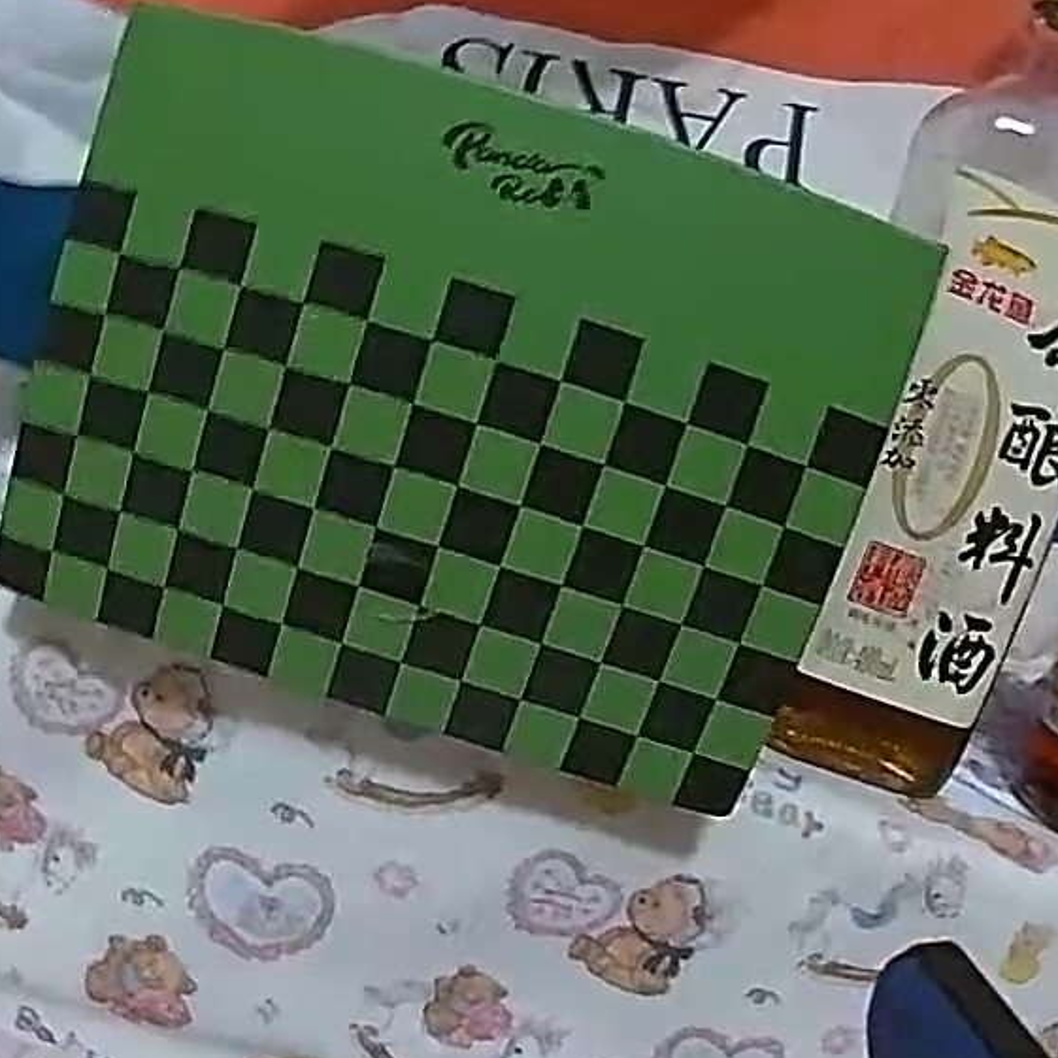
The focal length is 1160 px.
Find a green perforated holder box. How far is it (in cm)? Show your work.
Pixel: (427, 400)
Edge pixels: (356, 707), (547, 106)
Size in pixels = sqrt((547 - 356)**2 + (707 - 106)**2) = 631 px
Actual size ~ 13.0 cm
Distance = focal length * actual size / size in pixels = 1160 * 13.0 / 631 = 23.9 cm
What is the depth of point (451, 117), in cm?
20.9
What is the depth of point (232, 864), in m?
0.284
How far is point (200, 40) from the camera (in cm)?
21.0
